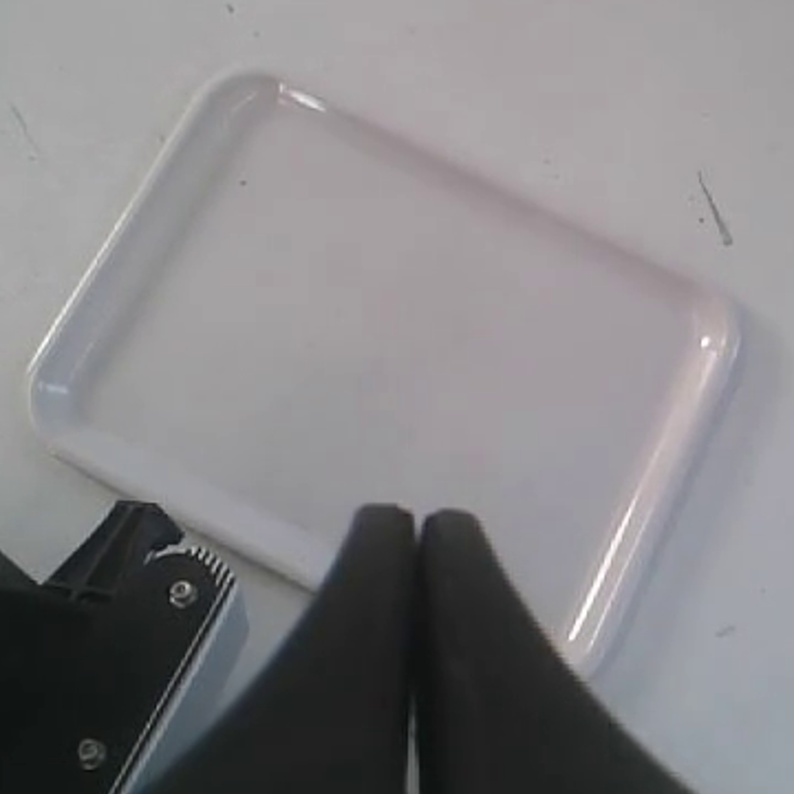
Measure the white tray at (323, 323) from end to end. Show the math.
Actual size ≈ 27.4 cm
Opposite edges: (107, 241), (667, 518)
Size in the image = sqrt((667 - 107)^2 + (518 - 241)^2) = 625 px
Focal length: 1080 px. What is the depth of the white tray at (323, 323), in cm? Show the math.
Distance = focal length * actual size / size in the image = 1080 * 27.4 / 625 = 47.3 cm
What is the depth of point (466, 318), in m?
0.479
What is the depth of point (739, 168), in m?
0.500
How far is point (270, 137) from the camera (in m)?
0.505
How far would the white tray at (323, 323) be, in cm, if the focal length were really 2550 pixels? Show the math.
Distance = focal length * actual size / size in the image = 2550 * 27.4 / 625 = 111.8 cm
